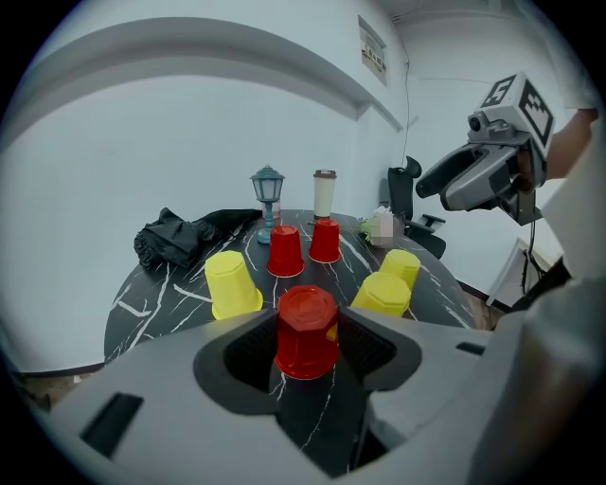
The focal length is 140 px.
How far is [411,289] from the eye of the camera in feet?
0.562

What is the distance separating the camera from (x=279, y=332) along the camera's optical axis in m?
0.106

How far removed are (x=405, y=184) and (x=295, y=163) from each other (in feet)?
3.691

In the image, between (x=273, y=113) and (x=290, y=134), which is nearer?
(x=273, y=113)

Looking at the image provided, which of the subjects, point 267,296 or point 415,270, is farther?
point 267,296

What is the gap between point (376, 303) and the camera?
116 millimetres

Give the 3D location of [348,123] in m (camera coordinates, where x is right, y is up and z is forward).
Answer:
(0.313, 0.825, 0.824)

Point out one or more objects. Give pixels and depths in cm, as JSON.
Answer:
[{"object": "brown lid", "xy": [325, 173], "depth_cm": 48.6}, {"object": "black cloth", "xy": [180, 237], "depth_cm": 25.1}, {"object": "red cup", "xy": [306, 331], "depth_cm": 9.8}, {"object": "small teal lantern", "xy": [268, 188], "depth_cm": 31.2}]

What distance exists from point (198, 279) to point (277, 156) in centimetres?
63.5

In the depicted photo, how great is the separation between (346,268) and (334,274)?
0.032m

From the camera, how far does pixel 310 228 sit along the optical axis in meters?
0.475

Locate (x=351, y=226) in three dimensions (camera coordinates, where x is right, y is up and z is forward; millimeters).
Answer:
(171, 47, 505)

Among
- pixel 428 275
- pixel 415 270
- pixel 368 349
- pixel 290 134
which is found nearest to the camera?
pixel 368 349

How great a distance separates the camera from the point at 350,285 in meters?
0.235

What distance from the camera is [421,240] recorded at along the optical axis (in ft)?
3.163

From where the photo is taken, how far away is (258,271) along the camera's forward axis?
0.859ft

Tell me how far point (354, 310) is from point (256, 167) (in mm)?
672

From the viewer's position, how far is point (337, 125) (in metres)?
0.773
